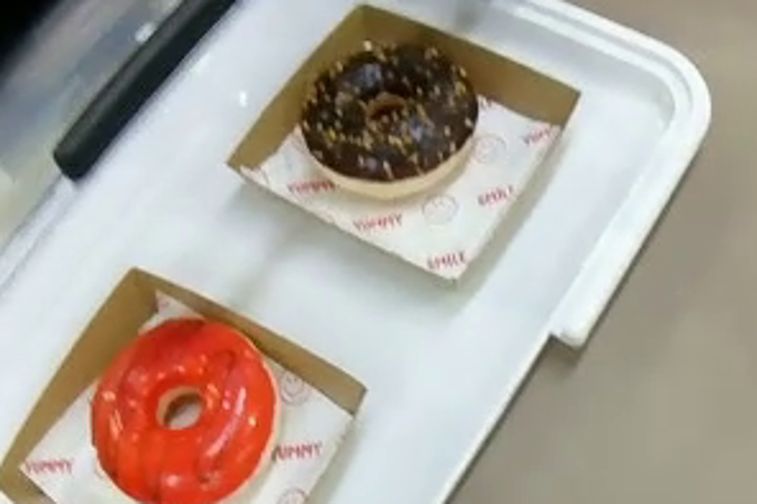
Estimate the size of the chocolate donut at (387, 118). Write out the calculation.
Physical size ≈ 9.2 cm
Opposite edges: (312, 158), (470, 79)
Apparent size = sqrt((470 - 312)^2 + (158 - 79)^2) = 177 px
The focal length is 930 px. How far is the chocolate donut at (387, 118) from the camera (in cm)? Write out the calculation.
Depth = focal length * physical size / apparent size = 930 * 9.2 / 177 = 48.3 cm
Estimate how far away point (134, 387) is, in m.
0.416
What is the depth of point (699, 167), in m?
0.475
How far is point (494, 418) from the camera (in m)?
0.413
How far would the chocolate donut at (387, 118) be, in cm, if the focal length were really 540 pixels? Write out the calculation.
Depth = focal length * physical size / apparent size = 540 * 9.2 / 177 = 28.1 cm
